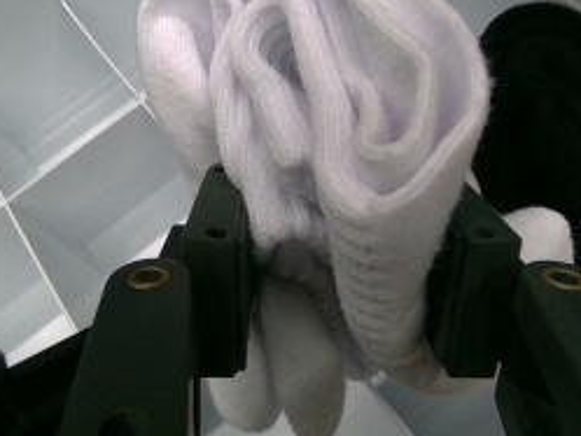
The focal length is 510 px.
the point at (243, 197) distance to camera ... 95 millimetres
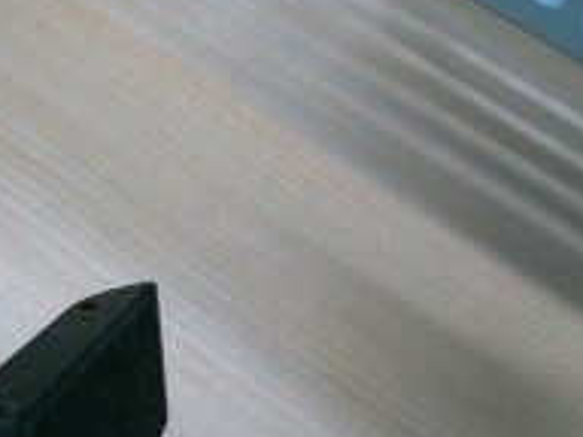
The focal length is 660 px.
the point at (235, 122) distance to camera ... 157 millimetres
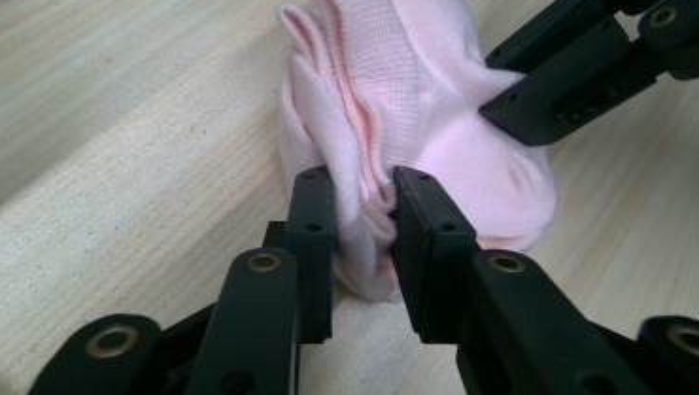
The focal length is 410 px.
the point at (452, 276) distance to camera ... 78 millimetres
